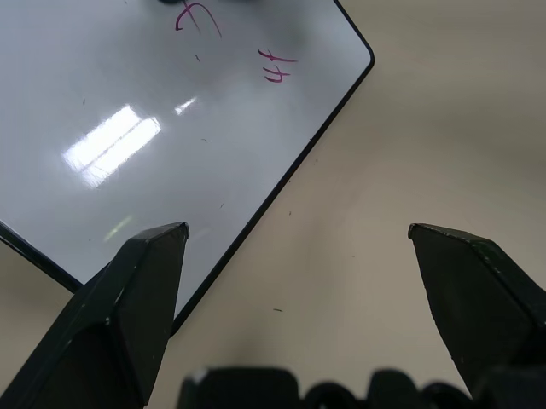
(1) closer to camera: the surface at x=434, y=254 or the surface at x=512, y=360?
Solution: the surface at x=512, y=360
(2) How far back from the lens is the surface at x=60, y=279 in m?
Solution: 0.116 metres
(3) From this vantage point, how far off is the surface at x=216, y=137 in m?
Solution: 0.167 metres
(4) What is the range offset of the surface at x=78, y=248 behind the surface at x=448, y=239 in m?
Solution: 0.037 metres
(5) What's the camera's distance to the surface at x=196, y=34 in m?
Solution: 0.163 metres
